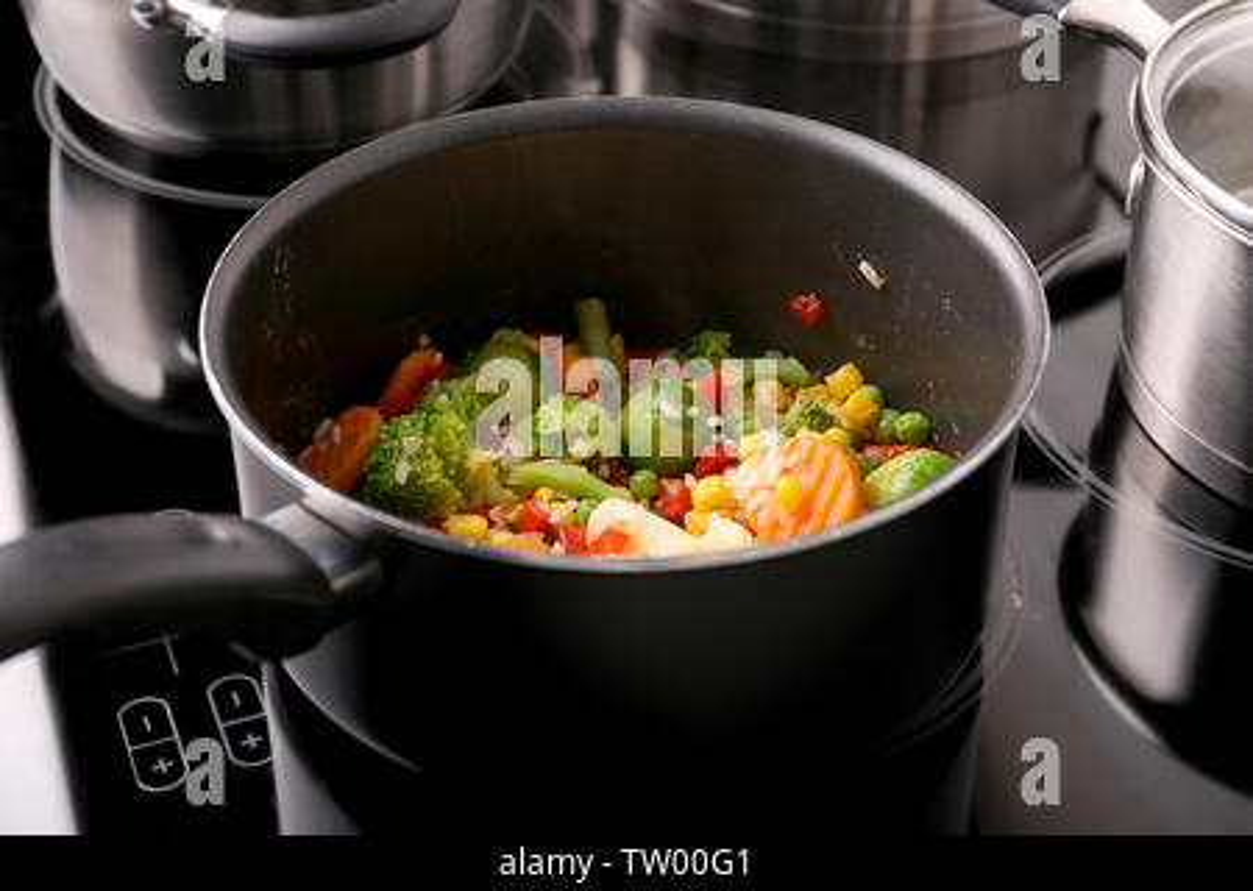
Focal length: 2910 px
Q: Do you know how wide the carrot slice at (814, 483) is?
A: 2.6cm.
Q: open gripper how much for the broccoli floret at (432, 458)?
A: 2.9cm.
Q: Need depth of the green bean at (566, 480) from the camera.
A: 62.1cm.
